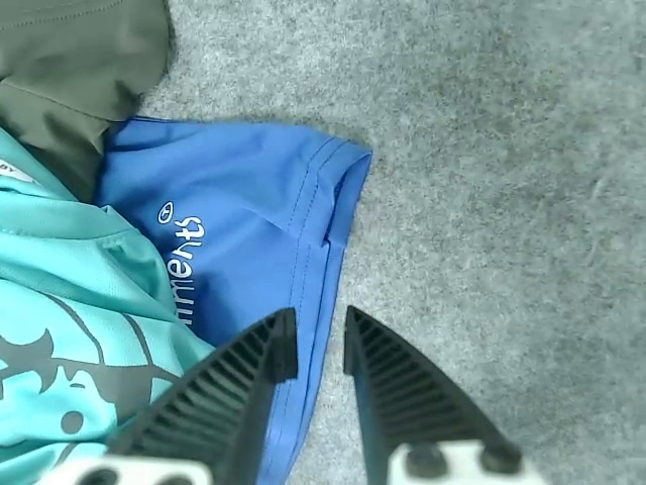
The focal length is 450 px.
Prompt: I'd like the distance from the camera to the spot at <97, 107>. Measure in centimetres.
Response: Around 22.5 cm

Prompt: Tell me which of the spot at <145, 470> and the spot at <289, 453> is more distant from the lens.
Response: The spot at <289, 453>

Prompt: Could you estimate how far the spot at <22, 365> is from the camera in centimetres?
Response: Around 20.8 cm

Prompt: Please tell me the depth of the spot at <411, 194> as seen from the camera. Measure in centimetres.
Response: Around 24.3 cm

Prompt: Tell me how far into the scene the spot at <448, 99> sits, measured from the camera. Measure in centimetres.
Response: Around 23.4 cm

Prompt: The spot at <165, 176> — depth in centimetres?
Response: Around 24.4 cm

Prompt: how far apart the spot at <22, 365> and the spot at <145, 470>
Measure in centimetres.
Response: Around 17.4 cm

